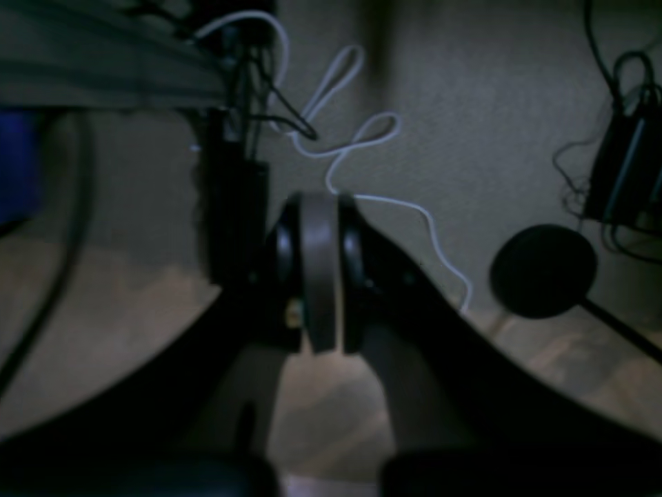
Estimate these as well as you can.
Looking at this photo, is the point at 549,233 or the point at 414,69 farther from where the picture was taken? the point at 549,233
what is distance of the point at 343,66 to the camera around 430 mm
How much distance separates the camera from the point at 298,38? around 417 mm
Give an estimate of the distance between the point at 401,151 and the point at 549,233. around 228 mm
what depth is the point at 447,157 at around 468 mm
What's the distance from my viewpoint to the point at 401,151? around 465 mm
